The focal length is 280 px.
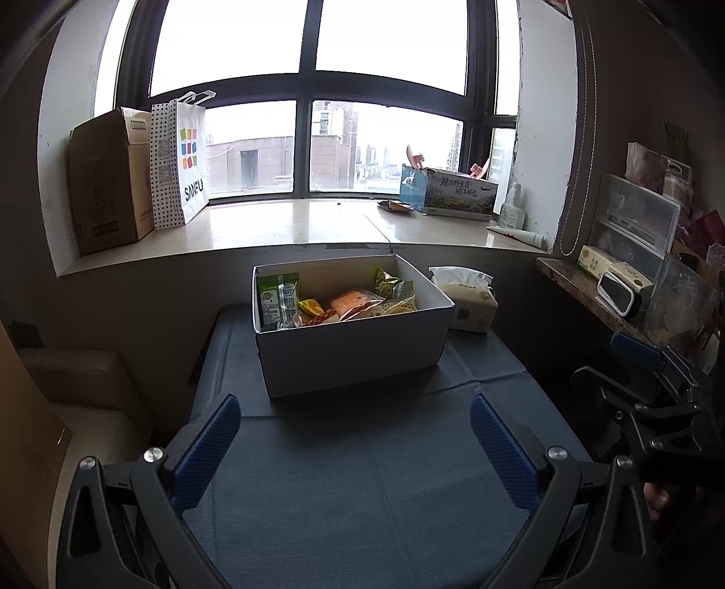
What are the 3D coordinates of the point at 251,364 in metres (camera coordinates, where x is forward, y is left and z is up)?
(0.435, 0.176, -0.083)

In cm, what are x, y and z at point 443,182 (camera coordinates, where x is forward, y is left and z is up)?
(82.9, -28.9, 44.2)

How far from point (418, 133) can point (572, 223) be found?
0.711 metres

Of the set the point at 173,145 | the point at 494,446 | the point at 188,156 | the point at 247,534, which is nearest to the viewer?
the point at 494,446

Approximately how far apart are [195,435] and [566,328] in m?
1.247

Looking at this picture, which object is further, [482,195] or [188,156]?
[482,195]

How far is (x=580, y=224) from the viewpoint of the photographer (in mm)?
614

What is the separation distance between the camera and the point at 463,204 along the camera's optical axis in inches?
34.96

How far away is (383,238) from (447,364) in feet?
1.037

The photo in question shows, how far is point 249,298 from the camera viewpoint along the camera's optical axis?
1.930 feet

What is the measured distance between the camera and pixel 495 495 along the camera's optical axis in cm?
26.2

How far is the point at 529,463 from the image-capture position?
2.56 inches

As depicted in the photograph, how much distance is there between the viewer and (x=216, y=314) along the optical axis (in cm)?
58.9

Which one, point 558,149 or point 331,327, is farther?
point 558,149

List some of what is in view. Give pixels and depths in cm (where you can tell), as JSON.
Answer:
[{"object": "loose packet", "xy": [396, 206], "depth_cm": 84.6}, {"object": "brown carton", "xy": [108, 181]}, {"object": "green-yellow bag", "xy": [395, 292], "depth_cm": 49.8}, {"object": "cluttered shelf", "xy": [588, 290], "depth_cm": 53.9}, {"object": "tissue pack", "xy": [466, 299], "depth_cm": 51.7}, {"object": "blue-clothed table", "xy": [371, 490], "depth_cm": 27.7}]

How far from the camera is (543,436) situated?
0.331 m

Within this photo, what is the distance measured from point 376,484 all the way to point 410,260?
48.2cm

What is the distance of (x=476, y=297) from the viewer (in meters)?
0.519
